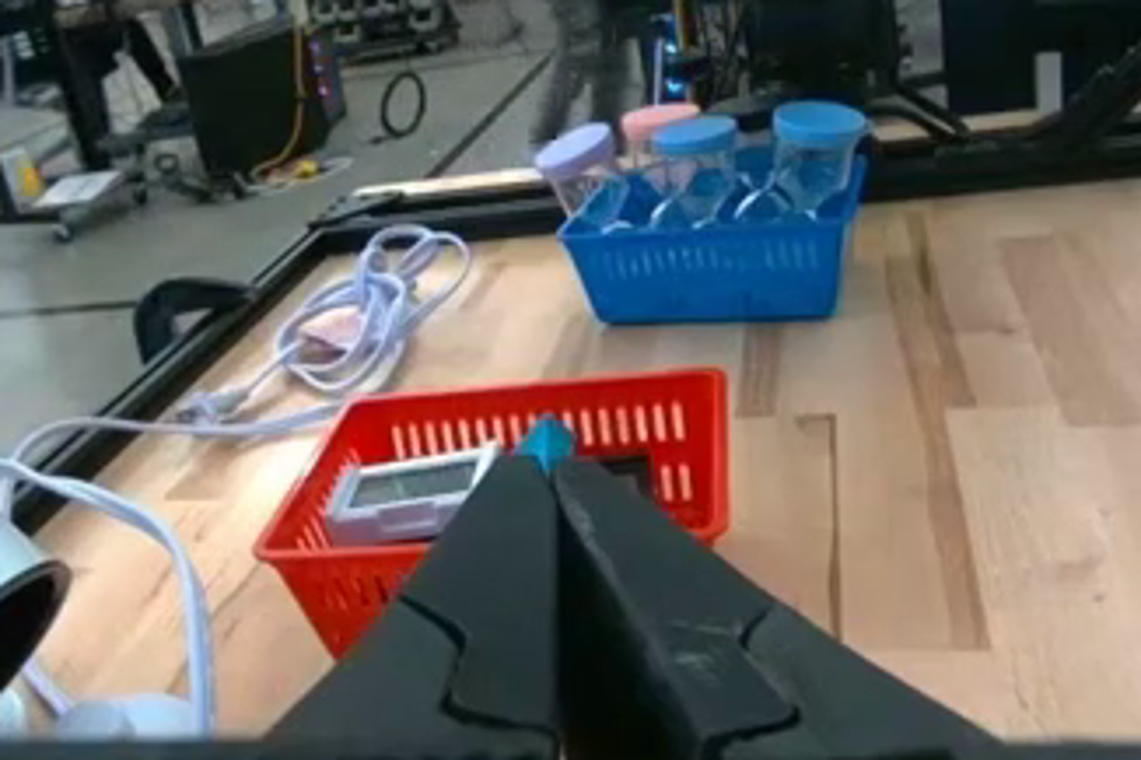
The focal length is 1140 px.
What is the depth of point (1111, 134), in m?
0.700
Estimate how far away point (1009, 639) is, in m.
0.346
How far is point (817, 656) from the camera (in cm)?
6.8
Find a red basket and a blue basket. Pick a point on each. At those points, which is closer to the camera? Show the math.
Red basket: at (649, 415), depth ≈ 43.3 cm
Blue basket: at (736, 271), depth ≈ 58.6 cm
Compare the depths: 43.3 < 58.6
Closer: red basket
